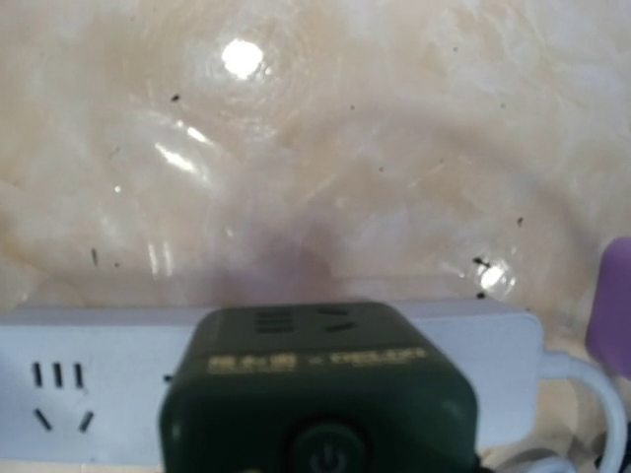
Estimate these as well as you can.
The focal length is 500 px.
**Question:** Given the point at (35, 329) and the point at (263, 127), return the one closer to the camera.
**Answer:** the point at (35, 329)

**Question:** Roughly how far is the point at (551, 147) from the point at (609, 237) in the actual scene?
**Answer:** about 4.3 cm

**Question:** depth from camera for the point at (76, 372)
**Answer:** about 13.2 cm

